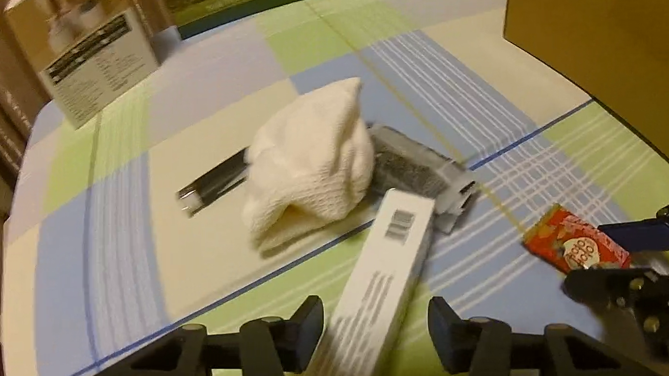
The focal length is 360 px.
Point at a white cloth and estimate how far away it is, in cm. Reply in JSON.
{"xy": [310, 158], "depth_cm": 18.5}
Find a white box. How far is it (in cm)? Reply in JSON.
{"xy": [366, 320], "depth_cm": 15.1}
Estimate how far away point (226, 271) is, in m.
0.210
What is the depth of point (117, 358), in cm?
17.8
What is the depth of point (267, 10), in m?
0.405
